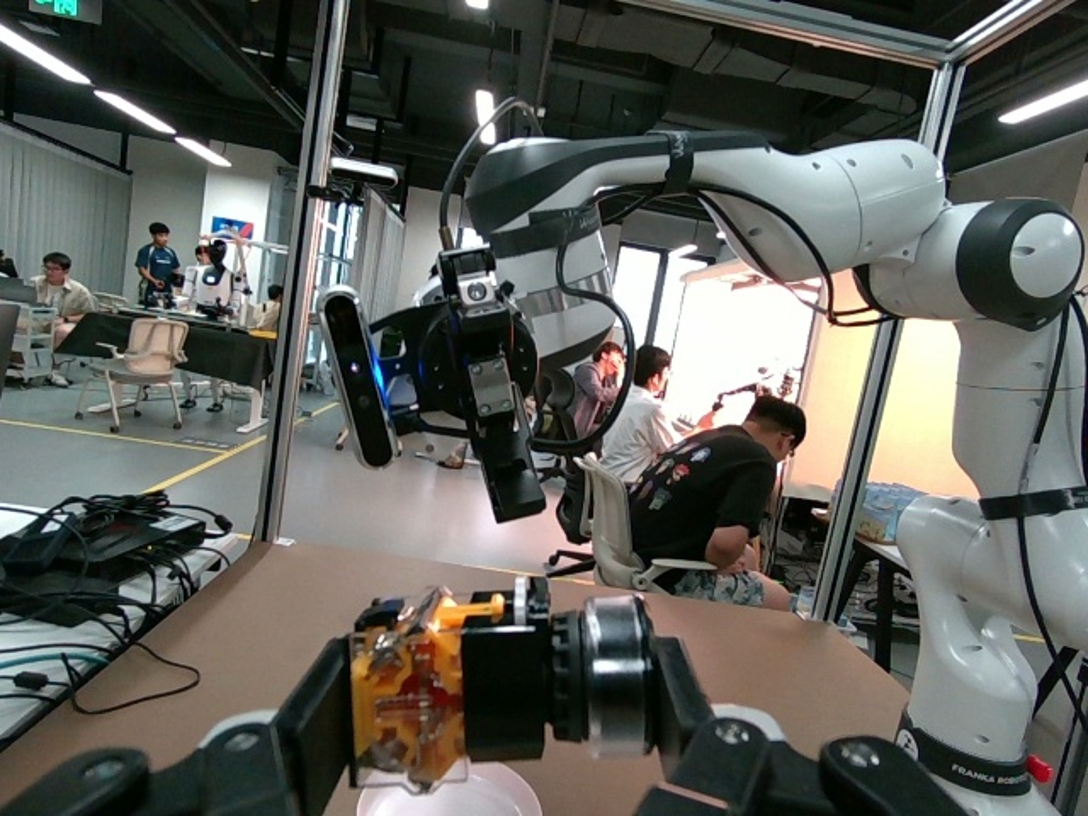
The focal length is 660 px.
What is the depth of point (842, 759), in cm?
10.2
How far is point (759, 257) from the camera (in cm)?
56.2
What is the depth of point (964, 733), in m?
0.699
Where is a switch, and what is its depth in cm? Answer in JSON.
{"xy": [412, 704], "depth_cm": 14.0}
